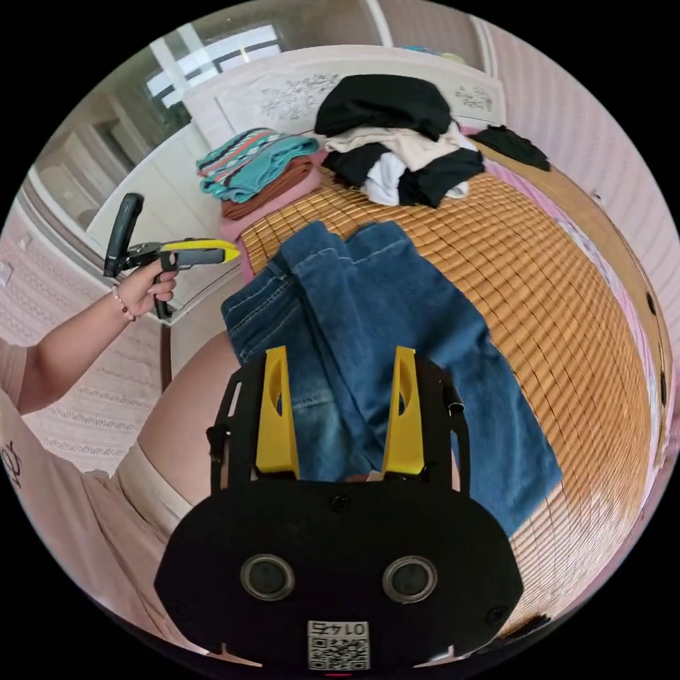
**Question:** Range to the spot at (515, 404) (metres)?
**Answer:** Around 0.206 metres.

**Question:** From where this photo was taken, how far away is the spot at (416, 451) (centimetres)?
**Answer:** Around 6.2 centimetres.

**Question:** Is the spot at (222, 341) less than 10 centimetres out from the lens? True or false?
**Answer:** False.

